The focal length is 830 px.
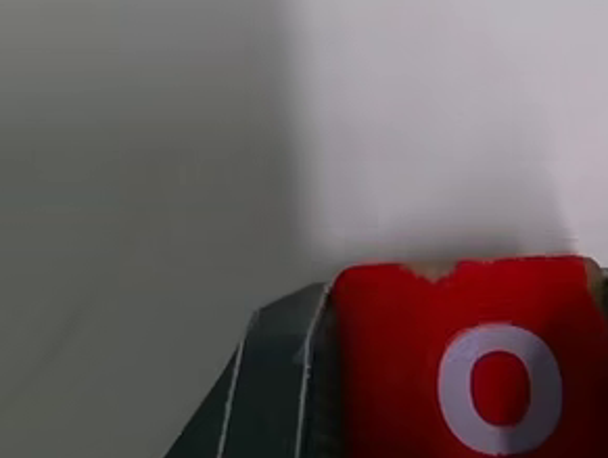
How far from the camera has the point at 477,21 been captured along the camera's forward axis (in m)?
0.124

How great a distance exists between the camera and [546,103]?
0.120 metres

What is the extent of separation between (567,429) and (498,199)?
3.9 centimetres

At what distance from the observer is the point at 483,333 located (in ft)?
0.302

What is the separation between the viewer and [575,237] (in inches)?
4.54

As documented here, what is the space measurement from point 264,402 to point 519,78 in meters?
0.072

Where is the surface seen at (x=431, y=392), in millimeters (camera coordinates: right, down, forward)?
(14, 18, 91)

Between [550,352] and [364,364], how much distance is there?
0.021 meters

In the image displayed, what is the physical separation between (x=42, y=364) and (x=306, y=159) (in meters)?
0.046

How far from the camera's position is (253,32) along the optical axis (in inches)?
4.97

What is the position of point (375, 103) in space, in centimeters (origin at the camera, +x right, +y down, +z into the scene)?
(1.1, -1.8, 12.2)

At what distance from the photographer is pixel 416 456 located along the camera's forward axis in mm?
90

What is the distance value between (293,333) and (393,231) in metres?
0.041

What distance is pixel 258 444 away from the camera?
0.067 meters

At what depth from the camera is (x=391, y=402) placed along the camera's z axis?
9.2 centimetres

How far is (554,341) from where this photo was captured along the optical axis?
0.298 ft

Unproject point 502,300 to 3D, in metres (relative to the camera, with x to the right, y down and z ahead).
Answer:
(0.023, 0.008, 0.093)
